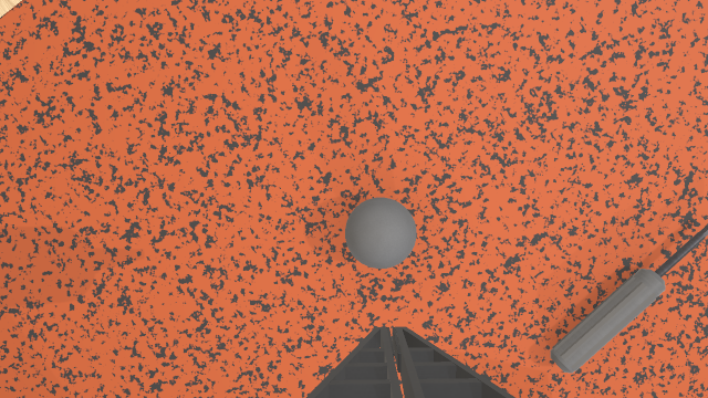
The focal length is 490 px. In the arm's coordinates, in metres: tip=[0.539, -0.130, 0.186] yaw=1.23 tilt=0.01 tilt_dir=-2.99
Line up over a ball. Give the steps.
Ball: pixel (381, 232)
Where the gripper would land: (375, 252)
Error right in the picture ≈ 0.003 m
Error up in the picture ≈ 0.010 m
Picture right, in the arm's axes = (cos(yaw), sin(yaw)) = (cos(1.23), sin(1.23)) = (0.334, 0.942)
Picture up, in the arm's axes = (-sin(yaw), cos(yaw)) = (-0.942, 0.334)
Move = error right * picture right + error up * picture up = 0.003 * (0.334, 0.942) + 0.010 * (-0.942, 0.334) = (-0.008, 0.006) m
Goal = tip + move = (0.539, -0.130) + (-0.008, 0.006) = (0.531, -0.124) m
Distance to move = sqrt((-0.008)^2 + 0.006^2) = 0.010 m
Lined up to begin with (within 0.02 m)? 0.010 < 0.02, so yes
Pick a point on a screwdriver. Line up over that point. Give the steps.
Screwdriver: pixel (616, 312)
Where the gripper would land: (375, 252)
Error right in the picture ≈ 0.139 m
Error up in the picture ≈ -0.042 m
Picture right, in the arm's axes = (cos(yaw), sin(yaw)) = (cos(1.23), sin(1.23)) = (0.334, 0.942)
Picture up, in the arm's axes = (-sin(yaw), cos(yaw)) = (-0.942, 0.334)
Move = error right * picture right + error up * picture up = 0.139 * (0.334, 0.942) + (-0.042) * (-0.942, 0.334) = (0.086, 0.117) m
Goal = tip + move = (0.539, -0.130) + (0.086, 0.117) = (0.625, -0.013) m
Distance to move = sqrt(0.086^2 + 0.117^2) = 0.145 m
Lined up to begin with (within 0.02 m)? 0.145 >= 0.02, so no
